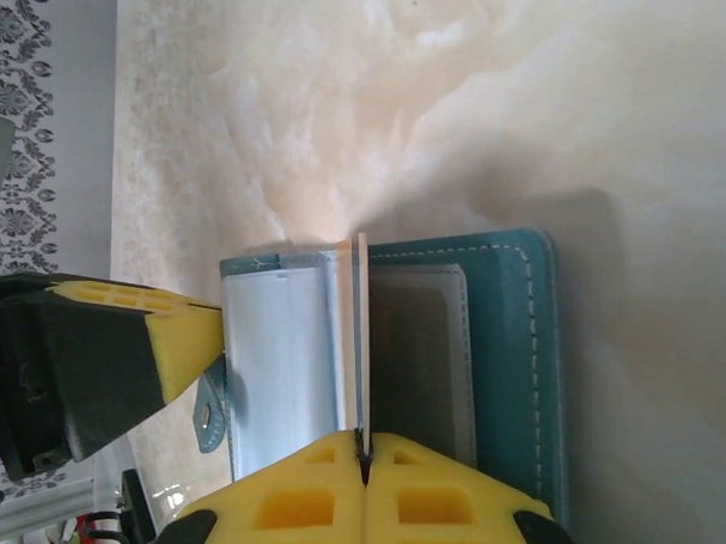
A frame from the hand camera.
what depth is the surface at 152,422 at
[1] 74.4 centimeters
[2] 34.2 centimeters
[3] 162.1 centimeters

2

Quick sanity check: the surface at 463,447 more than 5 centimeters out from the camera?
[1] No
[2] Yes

2

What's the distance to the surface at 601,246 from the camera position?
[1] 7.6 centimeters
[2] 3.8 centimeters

1

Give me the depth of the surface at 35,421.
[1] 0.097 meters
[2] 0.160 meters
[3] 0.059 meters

2

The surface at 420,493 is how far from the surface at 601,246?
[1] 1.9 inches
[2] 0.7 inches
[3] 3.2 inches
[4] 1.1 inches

1

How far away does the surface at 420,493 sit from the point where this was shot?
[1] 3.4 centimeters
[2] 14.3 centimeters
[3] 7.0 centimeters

3

